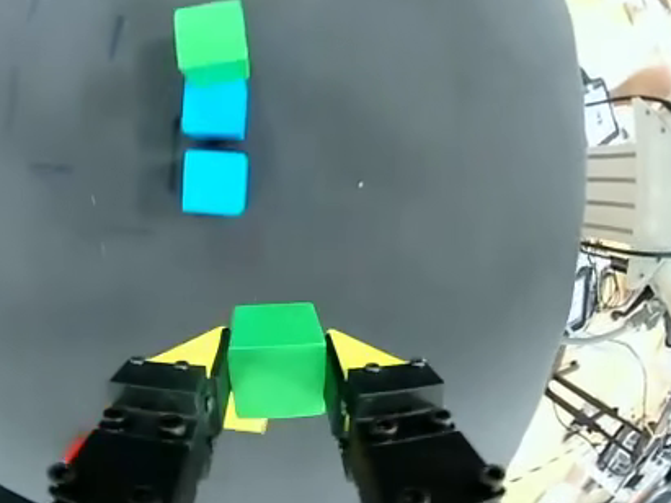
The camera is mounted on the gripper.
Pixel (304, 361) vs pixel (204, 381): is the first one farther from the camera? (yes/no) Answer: Yes.
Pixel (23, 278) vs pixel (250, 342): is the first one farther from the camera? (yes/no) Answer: Yes.
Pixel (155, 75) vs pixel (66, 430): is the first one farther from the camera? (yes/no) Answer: No.
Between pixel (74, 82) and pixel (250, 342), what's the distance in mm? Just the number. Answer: 194
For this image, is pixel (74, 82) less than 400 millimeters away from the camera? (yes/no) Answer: Yes.
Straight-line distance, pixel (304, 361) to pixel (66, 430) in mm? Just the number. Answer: 250
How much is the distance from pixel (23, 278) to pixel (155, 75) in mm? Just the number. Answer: 168
